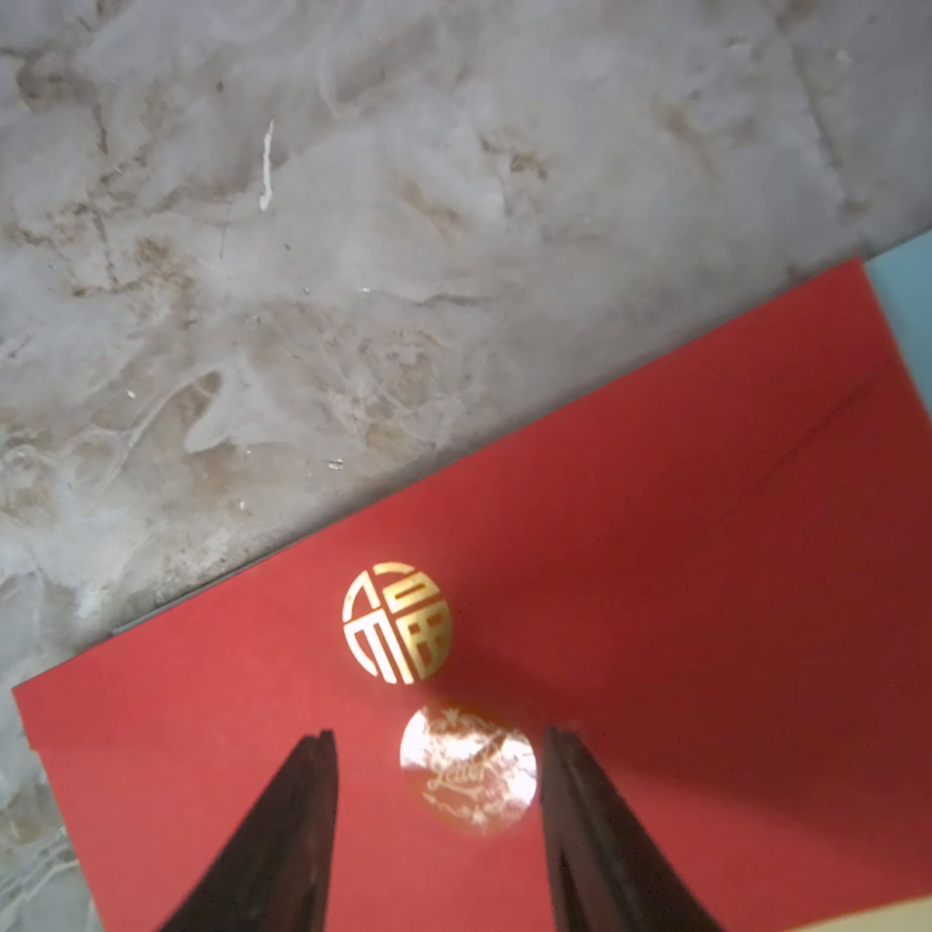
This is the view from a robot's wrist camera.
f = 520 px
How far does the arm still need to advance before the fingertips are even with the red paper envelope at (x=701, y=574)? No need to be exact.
1 in

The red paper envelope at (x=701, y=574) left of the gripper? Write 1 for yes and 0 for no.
0

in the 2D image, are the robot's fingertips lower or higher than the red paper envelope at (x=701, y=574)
lower

